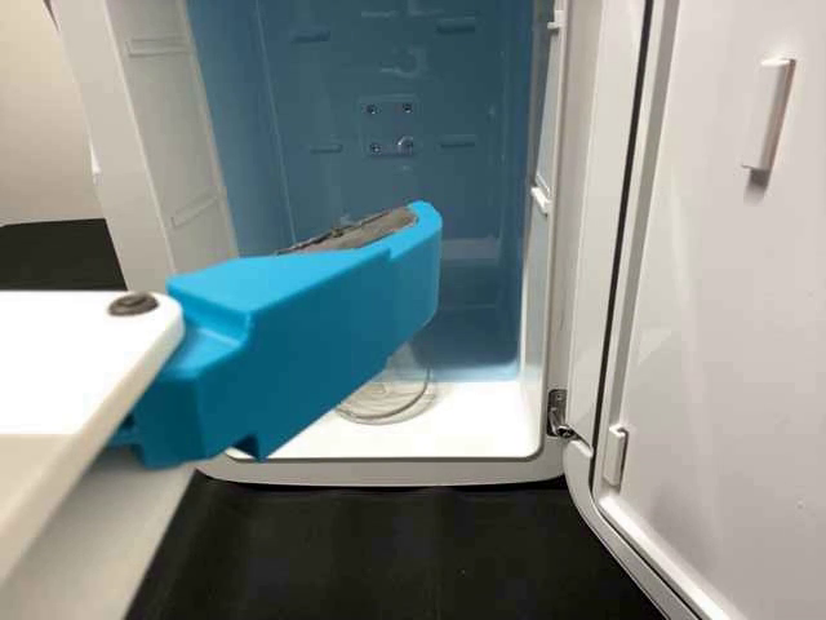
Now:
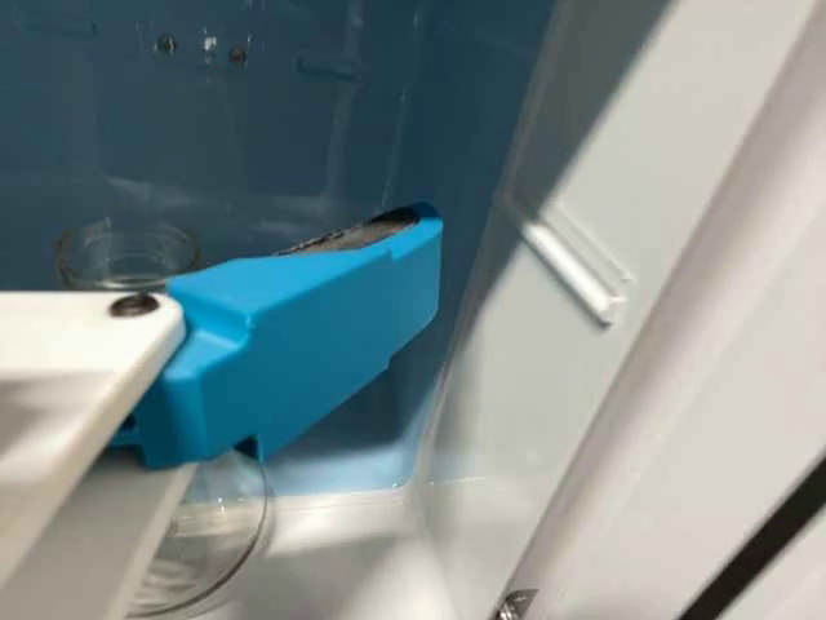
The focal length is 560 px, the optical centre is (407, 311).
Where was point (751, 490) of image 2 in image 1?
[604, 270]
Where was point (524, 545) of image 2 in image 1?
[543, 350]
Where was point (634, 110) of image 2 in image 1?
[547, 120]
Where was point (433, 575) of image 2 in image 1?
[526, 416]
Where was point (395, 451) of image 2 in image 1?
[512, 364]
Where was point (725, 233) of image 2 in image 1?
[573, 160]
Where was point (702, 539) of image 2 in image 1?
[598, 306]
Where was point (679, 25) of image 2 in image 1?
[550, 82]
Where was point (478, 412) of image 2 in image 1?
[532, 301]
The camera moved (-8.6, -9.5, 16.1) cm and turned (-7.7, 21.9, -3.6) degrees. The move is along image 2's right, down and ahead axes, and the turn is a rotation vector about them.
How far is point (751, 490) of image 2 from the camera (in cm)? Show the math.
Same point in image 1: (604, 270)
Lens distortion: small
Without the rotation = (604, 270) rotated by (7.7, -21.9, 3.6) degrees = (388, 202)
Disparity in x = 388 − 751 = -363 px
Pixels from centre = 388 − 407 = -19 px
Depth = (focal length × move right − pixels from centre × move ahead) ÷ disparity = (560 × (-8.6) − (-19) × 16.1) ÷ (-363) = (-4816 − (-305.9)) ÷ (-363) = -4510.1 ÷ (-363) = 12.4 cm
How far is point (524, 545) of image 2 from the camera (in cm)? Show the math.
Same point in image 1: (543, 350)
Lens distortion: small
Without the rotation = (543, 350) rotated by (7.7, -21.9, 3.6) degrees = (325, 275)
Disparity in y = 275 − 545 = -270 px
Pixels from centre = 275 − 311 = -36 px
Depth = (focal length × move down − pixels from centre × move ahead) ÷ disparity = (560 × (-9.5) − (-36) × 16.1) ÷ (-270) = (-5320 − (-579.6)) ÷ (-270) = -4740.4 ÷ (-270) = 17.6 cm
